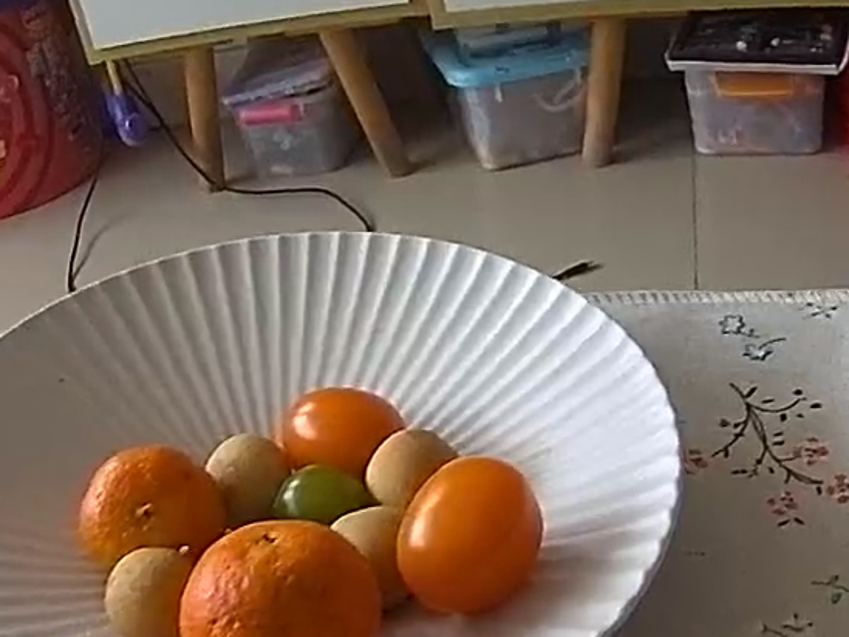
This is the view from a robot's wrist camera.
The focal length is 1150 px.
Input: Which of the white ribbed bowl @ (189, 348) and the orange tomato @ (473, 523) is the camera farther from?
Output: The white ribbed bowl
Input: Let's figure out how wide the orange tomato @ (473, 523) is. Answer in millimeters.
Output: 32 millimeters
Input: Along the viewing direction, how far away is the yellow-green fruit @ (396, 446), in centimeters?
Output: 29.1 centimeters
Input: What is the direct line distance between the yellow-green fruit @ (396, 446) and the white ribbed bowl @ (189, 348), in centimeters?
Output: 9.4 centimeters
